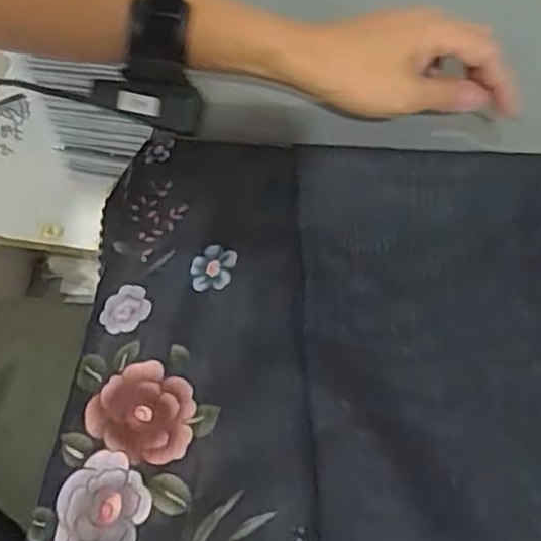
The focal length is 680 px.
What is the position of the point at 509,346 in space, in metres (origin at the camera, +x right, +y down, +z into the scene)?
(0.131, 0.040, 0.384)

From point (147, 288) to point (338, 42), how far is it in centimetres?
18.5

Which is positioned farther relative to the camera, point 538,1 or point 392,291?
point 538,1

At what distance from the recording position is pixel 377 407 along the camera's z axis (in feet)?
1.203

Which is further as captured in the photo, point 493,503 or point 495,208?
point 495,208

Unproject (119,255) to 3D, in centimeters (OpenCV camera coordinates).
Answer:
(-9.2, -1.0, 41.9)

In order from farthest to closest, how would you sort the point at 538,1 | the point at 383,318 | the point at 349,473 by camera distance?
the point at 538,1
the point at 383,318
the point at 349,473

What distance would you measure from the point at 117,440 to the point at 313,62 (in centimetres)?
23.6

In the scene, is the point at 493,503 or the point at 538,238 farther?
the point at 538,238

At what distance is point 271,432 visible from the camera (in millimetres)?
365

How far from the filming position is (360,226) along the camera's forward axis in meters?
0.420

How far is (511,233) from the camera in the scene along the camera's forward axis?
0.410m

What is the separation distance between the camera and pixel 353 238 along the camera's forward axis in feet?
1.368

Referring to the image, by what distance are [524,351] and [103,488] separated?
23.1 centimetres

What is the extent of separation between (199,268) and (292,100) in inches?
5.83

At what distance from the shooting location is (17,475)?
465mm

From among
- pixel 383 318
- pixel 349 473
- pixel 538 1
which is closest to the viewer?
pixel 349 473

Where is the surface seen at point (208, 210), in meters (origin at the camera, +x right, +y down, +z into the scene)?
(-0.040, -0.039, 0.432)

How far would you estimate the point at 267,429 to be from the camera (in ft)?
1.202

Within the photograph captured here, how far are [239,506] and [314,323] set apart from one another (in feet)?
0.328

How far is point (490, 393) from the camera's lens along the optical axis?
0.374 m

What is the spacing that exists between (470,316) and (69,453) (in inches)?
8.95

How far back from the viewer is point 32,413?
1.514 feet
